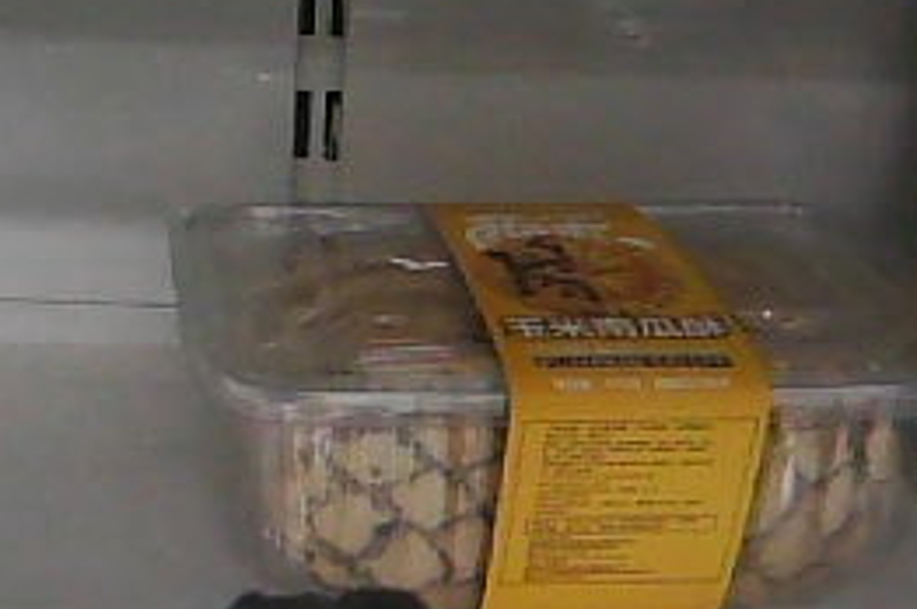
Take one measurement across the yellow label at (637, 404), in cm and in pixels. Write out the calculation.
True span ≈ 7.3 cm
Edges: (511, 419), (768, 390)
Span in pixels = sqrt((768 - 511)^2 + (419 - 390)^2) = 259 px
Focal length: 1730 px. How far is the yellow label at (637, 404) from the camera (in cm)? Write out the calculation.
Distance = focal length * true span / span in pixels = 1730 * 7.3 / 259 = 48.8 cm
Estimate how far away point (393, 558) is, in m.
0.502
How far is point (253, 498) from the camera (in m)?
0.500
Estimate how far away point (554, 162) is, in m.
0.673
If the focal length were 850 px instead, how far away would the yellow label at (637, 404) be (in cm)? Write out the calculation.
Distance = focal length * true span / span in pixels = 850 * 7.3 / 259 = 24.0 cm
